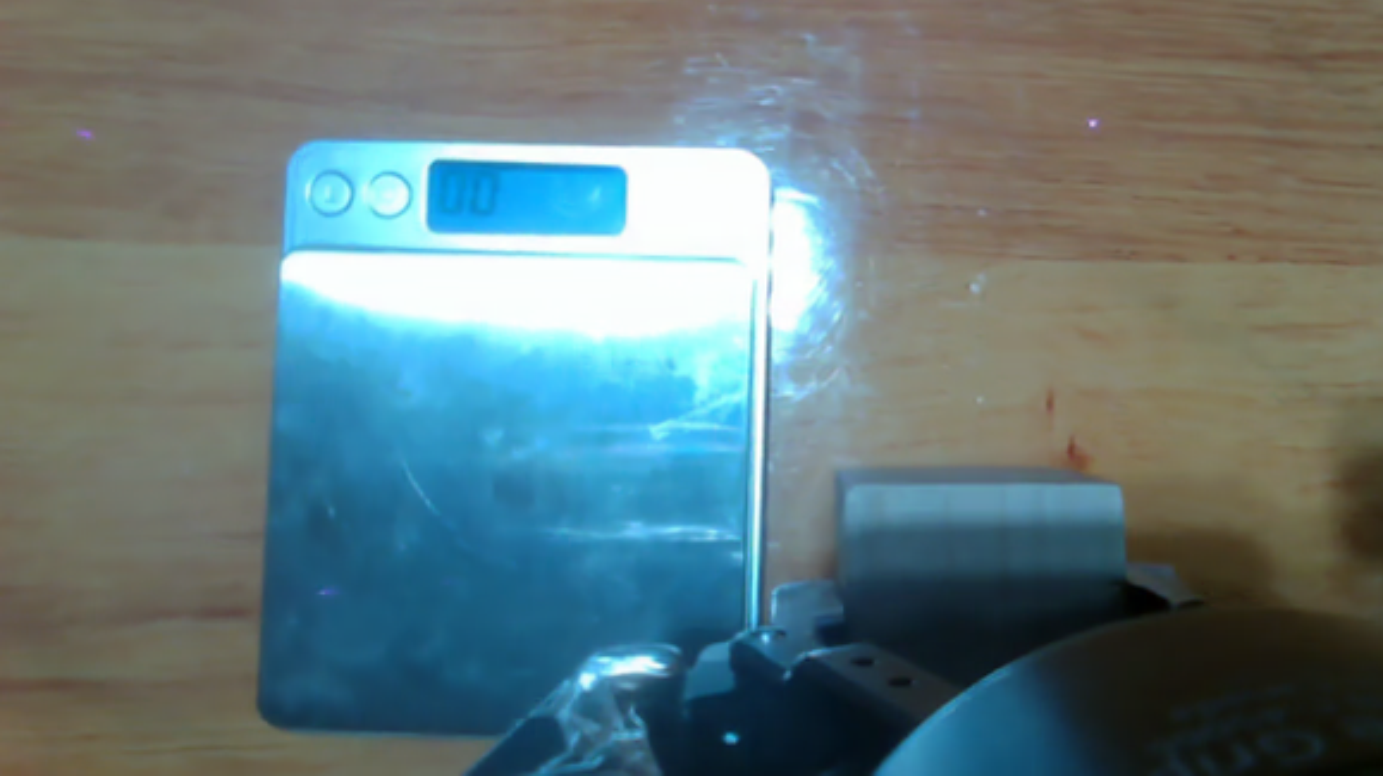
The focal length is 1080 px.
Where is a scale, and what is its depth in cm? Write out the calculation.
Pixel: (517, 407)
Edge pixels: (273, 434), (762, 446)
Apparent span = sqrt((762 - 273)^2 + (446 - 434)^2) = 489 px
Actual span ≈ 10.4 cm
Depth = focal length * actual span / apparent span = 1080 * 10.4 / 489 = 23.0 cm
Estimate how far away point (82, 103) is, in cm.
25.0
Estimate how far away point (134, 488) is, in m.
0.245
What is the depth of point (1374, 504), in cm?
24.0
